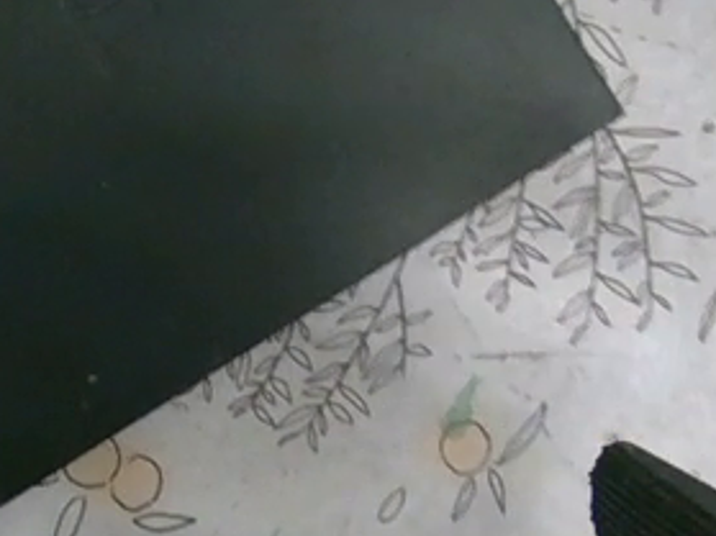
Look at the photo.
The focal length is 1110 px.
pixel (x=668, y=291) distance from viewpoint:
174mm
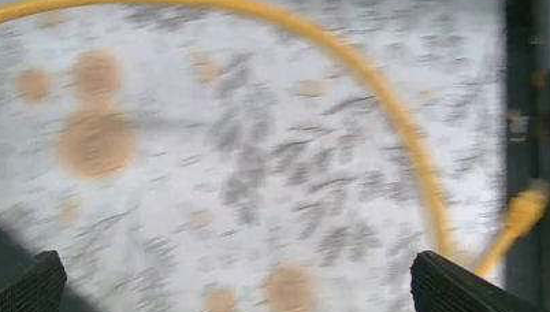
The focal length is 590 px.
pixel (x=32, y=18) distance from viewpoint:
364mm
